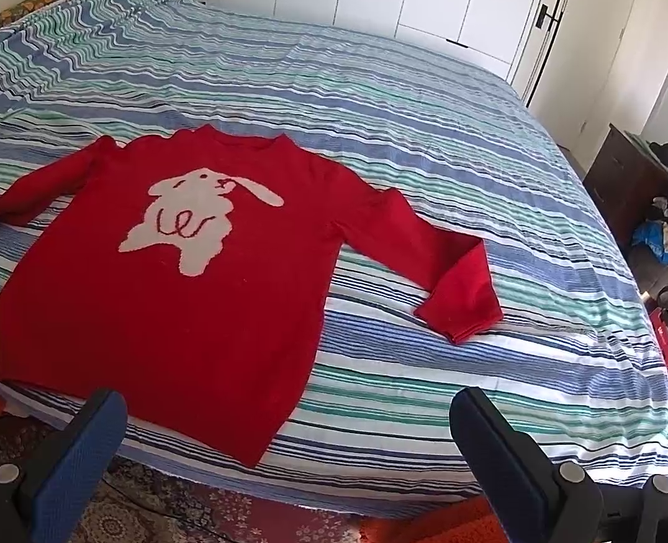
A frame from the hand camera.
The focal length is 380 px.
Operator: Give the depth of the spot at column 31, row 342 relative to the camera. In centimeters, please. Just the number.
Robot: 27.5
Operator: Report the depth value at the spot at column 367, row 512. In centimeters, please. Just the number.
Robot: 30.3
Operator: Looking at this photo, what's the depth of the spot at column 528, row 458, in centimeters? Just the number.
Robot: 7.5
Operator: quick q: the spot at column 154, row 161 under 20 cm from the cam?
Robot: no
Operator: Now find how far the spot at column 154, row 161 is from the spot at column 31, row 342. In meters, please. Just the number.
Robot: 0.330
